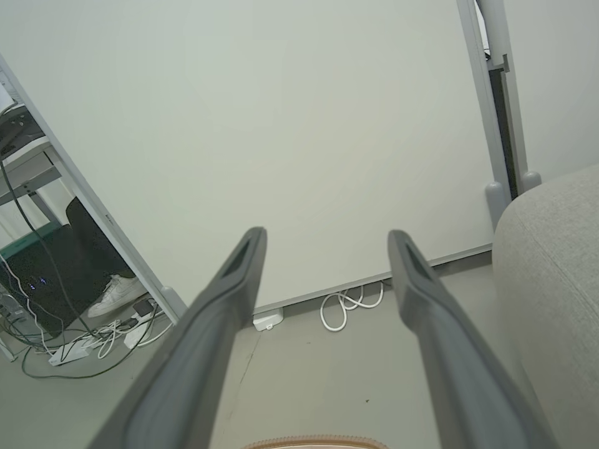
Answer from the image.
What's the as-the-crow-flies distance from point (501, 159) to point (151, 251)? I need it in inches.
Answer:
37.4 inches
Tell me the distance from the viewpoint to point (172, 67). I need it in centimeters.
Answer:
67.0 centimeters
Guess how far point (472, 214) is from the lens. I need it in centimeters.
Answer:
70.8 centimeters
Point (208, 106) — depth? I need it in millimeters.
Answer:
696 millimeters
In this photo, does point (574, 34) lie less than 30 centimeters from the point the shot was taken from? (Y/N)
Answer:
N
